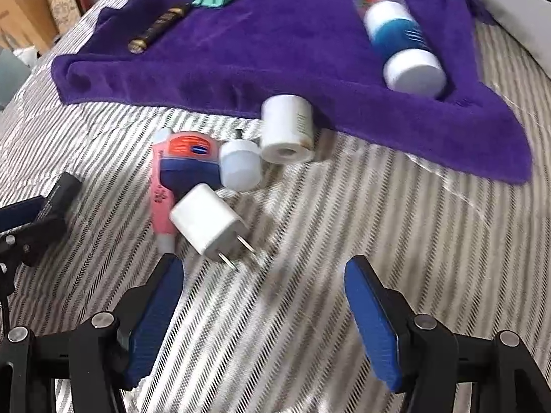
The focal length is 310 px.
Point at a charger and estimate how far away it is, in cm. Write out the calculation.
Position in the image: (200, 216)
Edge pixels: (183, 197), (232, 248)
Apparent size = √((232 - 183)² + (248 - 197)²) = 71 px
Real size ≈ 3.6 cm
Depth = focal length · real size / apparent size = 310 · 3.6 / 71 = 15.7 cm
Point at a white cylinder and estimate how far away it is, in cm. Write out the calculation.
Position in the image: (287, 130)
Edge pixels: (287, 94), (287, 164)
Apparent size = 164 - 94 = 70 px
Real size ≈ 3.9 cm
Depth = focal length · real size / apparent size = 310 · 3.9 / 70 = 17.3 cm
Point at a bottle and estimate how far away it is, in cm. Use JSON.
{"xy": [412, 69], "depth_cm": 15.5}
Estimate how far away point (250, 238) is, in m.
0.164
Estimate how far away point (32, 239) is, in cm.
16.3
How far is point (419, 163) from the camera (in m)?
0.164
